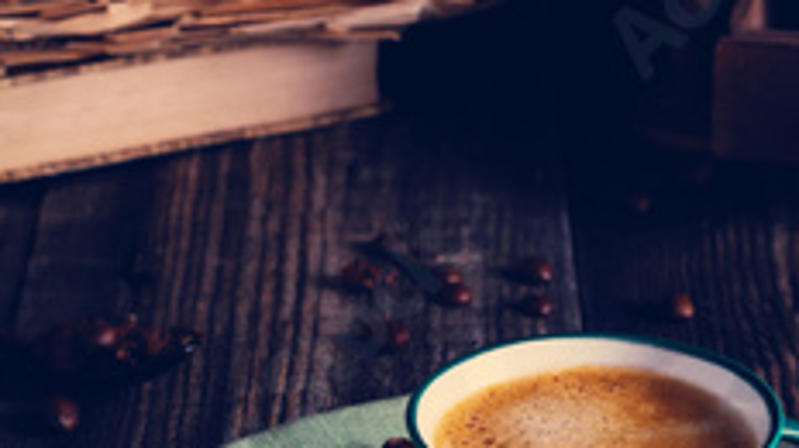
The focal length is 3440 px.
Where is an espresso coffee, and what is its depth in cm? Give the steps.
Position in the image: (594, 432)
Edges: (435, 432), (759, 439)
Apparent size = √((759 − 435)² + (439 − 432)²) = 324 px
Real size ≈ 7.8 cm
Depth = focal length × real size ÷ apparent size = 3440 × 7.8 ÷ 324 = 82.8 cm
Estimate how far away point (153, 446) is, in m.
0.976
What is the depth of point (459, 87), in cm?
123.3
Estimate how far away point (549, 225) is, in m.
1.122
